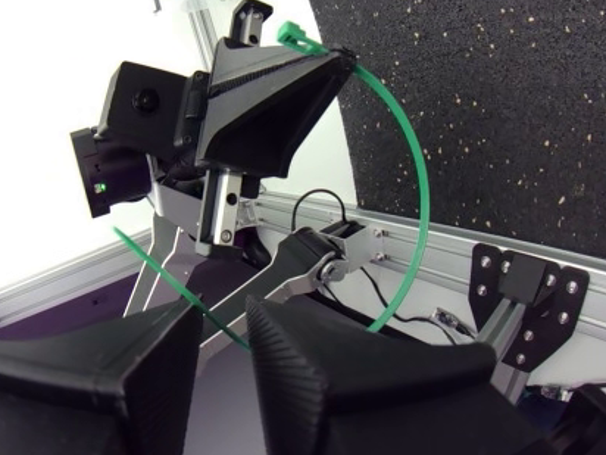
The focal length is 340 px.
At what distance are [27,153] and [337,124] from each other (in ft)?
2.057

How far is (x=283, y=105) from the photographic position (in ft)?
0.483

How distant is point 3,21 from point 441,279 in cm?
97.1

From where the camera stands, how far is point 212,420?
4.269ft

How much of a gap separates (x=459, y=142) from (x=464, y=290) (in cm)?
18.7

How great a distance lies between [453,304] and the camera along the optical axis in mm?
468

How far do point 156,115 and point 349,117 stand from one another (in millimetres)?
365

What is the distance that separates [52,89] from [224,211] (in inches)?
25.80

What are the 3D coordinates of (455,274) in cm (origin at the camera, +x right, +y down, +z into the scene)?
(20.6, 6.2, 41.3)

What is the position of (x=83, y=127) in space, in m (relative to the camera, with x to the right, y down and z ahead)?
(-0.461, -0.217, 0.579)

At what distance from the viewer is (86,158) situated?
0.188 m

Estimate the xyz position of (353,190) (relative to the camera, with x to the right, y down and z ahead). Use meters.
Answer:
(0.087, -0.061, 0.560)

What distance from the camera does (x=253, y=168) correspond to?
167mm

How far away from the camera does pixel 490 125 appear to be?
0.320m

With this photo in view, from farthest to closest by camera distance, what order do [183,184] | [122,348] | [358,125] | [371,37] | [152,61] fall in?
[152,61] > [358,125] > [371,37] > [183,184] > [122,348]

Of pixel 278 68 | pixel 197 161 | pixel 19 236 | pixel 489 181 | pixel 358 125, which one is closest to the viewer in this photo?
pixel 278 68

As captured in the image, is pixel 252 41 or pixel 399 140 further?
pixel 399 140

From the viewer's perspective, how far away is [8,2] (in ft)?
1.270

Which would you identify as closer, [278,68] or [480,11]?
[278,68]

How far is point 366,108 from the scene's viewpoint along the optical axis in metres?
0.452

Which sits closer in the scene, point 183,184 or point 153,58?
point 183,184

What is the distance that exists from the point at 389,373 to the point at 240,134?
13.8 cm

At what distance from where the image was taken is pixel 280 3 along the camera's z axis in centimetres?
49.2
